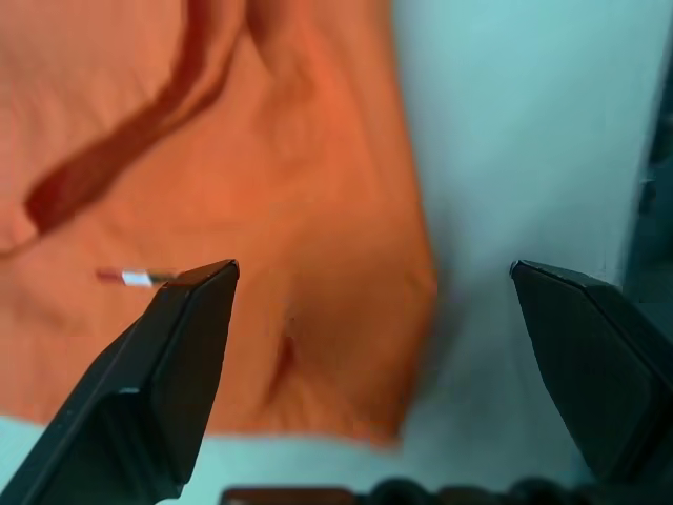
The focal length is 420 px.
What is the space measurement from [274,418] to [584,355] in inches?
3.23

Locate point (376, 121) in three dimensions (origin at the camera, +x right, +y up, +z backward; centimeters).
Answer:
(1.2, 3.7, -11.6)

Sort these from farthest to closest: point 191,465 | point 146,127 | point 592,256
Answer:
point 146,127, point 592,256, point 191,465

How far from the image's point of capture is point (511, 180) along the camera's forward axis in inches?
4.18

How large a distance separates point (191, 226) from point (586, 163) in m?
0.115

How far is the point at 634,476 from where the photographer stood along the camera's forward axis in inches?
2.56

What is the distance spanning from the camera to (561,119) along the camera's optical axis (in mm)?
105

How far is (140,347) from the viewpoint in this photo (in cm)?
6.5

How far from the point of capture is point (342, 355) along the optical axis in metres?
0.108

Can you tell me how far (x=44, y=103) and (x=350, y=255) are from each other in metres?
0.125

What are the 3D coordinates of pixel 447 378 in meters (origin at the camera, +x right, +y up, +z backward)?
(0.030, -0.033, -0.110)

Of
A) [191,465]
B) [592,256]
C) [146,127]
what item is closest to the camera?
[191,465]

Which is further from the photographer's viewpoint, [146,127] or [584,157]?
[146,127]

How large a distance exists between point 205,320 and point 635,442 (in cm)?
7.5

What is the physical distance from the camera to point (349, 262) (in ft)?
0.364

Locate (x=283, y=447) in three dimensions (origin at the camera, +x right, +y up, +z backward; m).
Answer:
(-0.015, -0.057, -0.123)

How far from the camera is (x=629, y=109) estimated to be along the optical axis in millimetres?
102

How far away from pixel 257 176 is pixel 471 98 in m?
0.064

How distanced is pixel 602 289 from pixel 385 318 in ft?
0.161

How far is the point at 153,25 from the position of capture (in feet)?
0.443

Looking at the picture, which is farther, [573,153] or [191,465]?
[573,153]

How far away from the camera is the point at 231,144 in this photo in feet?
0.438

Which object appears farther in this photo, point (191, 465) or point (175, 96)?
point (175, 96)
